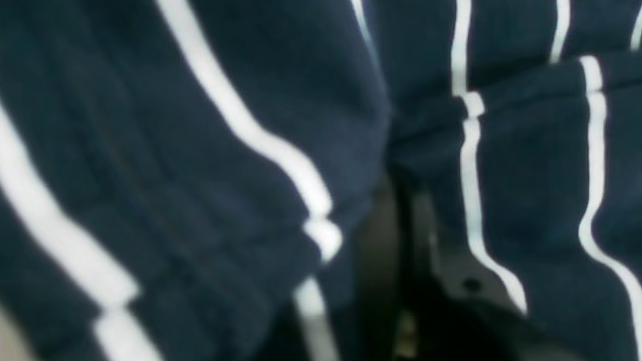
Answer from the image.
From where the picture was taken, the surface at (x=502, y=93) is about 134 mm away.
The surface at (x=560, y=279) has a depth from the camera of 137 mm.
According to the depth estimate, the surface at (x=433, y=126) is 128 mm from the camera.
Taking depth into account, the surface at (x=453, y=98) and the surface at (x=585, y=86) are 37 mm apart.
